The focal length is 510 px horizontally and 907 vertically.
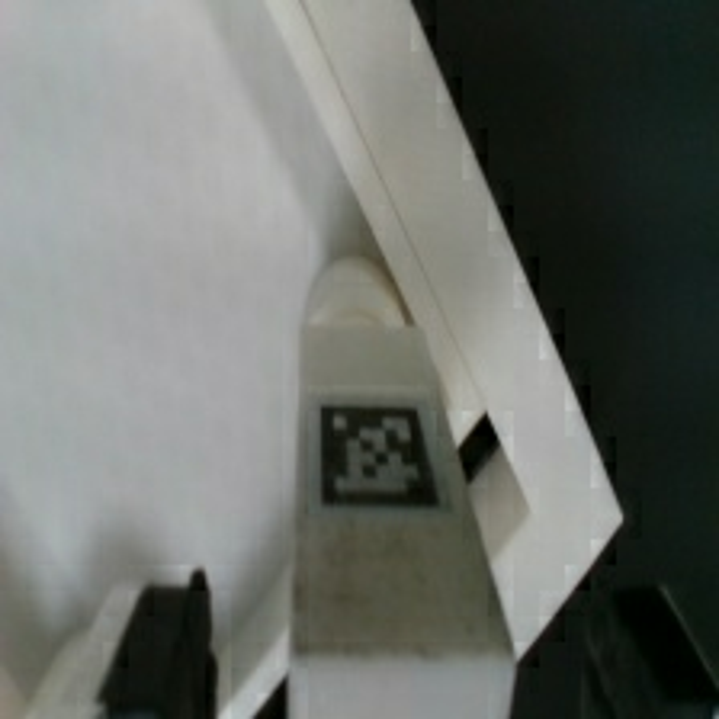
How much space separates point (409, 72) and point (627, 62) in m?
0.07

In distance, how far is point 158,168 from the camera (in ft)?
0.48

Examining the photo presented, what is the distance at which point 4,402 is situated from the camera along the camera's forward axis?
0.510 ft

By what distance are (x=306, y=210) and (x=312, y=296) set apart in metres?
0.01

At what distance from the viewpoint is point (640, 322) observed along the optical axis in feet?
0.53

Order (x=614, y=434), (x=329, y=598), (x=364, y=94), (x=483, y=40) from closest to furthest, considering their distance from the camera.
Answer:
(x=329, y=598) → (x=364, y=94) → (x=483, y=40) → (x=614, y=434)

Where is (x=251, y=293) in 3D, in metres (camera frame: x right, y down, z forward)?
(-0.034, -0.010, 0.153)

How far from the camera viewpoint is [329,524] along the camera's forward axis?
0.08 meters

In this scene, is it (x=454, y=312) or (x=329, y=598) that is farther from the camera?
(x=454, y=312)

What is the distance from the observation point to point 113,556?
0.540ft

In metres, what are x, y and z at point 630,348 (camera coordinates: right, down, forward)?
(0.085, -0.001, 0.162)

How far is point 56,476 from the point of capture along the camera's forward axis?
6.29 inches

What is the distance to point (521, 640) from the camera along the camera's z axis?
14.5 centimetres

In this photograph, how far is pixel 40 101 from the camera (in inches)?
5.62

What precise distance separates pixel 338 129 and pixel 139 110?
0.06 meters

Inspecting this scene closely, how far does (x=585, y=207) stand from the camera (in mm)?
155

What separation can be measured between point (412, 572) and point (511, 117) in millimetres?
100

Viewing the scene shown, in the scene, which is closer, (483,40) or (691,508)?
(483,40)

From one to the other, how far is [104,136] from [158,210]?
0.060ft

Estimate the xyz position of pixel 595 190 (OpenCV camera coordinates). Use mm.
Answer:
(70, -28, 154)

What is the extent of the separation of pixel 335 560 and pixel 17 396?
0.421 feet

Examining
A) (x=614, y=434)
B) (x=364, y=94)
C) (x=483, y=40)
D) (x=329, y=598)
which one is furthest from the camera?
(x=614, y=434)
